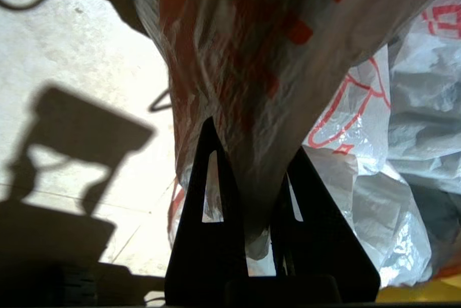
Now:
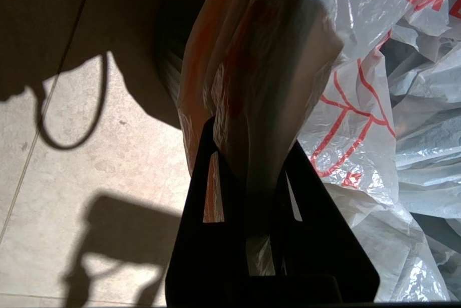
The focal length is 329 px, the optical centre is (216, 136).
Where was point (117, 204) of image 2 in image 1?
[68, 99]
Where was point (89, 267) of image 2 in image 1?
[36, 158]
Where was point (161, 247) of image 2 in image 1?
[112, 150]
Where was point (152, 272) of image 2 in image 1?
[100, 172]
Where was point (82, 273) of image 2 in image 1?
[28, 163]
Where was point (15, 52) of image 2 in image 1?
out of view
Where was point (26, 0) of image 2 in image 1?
out of view
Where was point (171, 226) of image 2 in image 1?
[124, 131]
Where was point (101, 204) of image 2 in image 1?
[50, 97]
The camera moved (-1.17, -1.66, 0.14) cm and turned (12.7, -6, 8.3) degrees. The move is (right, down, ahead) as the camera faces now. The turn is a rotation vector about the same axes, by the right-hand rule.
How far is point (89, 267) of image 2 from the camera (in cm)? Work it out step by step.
In image 1: (36, 158)
Lens distortion: small
With the camera's turn undone = (36, 158) rotated by (-12.7, 6, -8.3) degrees = (81, 254)
Shift in y = 254 − 267 = -13 px
Pixels from centre = 254 − 136 = 118 px
Depth = (focal length × move down − pixels from centre × move ahead) ÷ shift = (329 × (-1.66) − 118 × 0.14) ÷ (-13) = (-546.14 − 16.52) ÷ (-13) = -562.66 ÷ (-13) = 43.3 cm
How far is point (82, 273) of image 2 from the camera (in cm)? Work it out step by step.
In image 1: (28, 163)
Lens distortion: small
With the camera's turn undone = (28, 163) rotated by (-12.7, 6, -8.3) degrees = (74, 260)
Shift in y = 260 − 273 = -13 px
Pixels from centre = 260 − 136 = 124 px
Depth = (focal length × move down − pixels from centre × move ahead) ÷ shift = (329 × (-1.66) − 124 × 0.14) ÷ (-13) = (-546.14 − 17.36) ÷ (-13) = -563.5 ÷ (-13) = 43.3 cm
